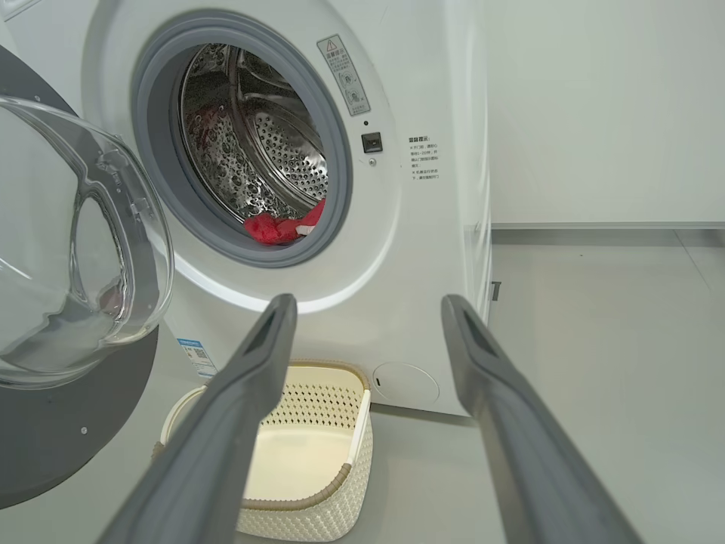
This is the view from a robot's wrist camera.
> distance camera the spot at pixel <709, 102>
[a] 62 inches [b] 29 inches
[b] 29 inches
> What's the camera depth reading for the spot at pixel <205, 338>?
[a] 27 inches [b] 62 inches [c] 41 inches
[a] 27 inches
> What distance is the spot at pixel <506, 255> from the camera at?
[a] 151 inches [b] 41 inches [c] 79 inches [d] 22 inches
[b] 41 inches
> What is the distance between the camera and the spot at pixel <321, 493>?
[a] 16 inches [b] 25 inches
[a] 16 inches
